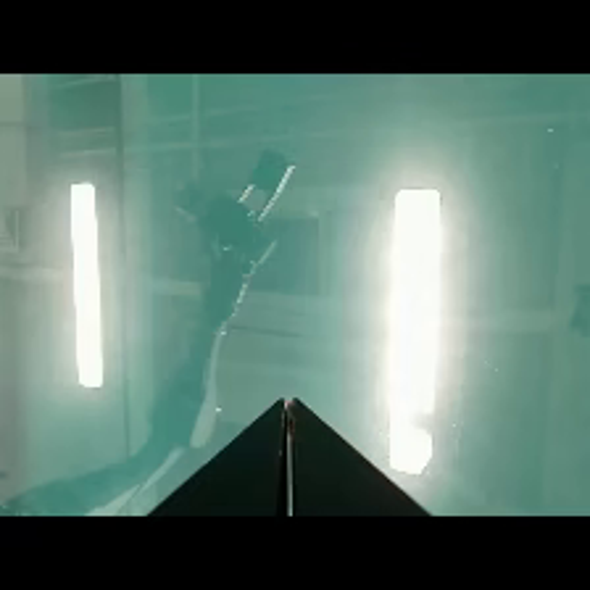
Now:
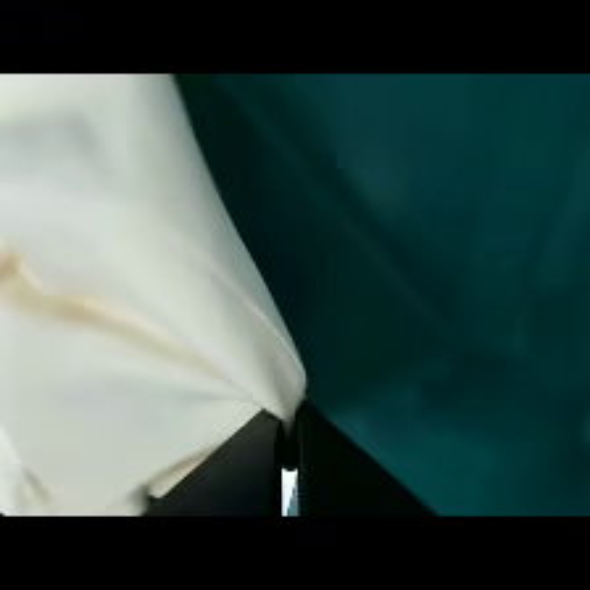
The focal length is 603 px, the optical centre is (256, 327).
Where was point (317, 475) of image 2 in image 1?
on the gripper
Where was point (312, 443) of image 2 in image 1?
on the gripper
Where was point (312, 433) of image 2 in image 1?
on the gripper
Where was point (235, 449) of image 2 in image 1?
on the gripper
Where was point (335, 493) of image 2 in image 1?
on the gripper
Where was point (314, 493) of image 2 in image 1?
on the gripper
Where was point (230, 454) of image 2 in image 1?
on the gripper
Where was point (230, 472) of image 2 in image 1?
on the gripper
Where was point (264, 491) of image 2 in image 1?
on the gripper
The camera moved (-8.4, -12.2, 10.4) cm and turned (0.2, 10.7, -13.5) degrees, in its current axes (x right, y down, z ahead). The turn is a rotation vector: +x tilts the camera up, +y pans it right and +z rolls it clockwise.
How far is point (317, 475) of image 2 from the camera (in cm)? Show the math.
In image 1: it moves with the camera, so can't triangulate
Depth ≈ 12.2 cm
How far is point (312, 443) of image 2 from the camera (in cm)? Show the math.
In image 1: it moves with the camera, so can't triangulate
Depth ≈ 13.7 cm
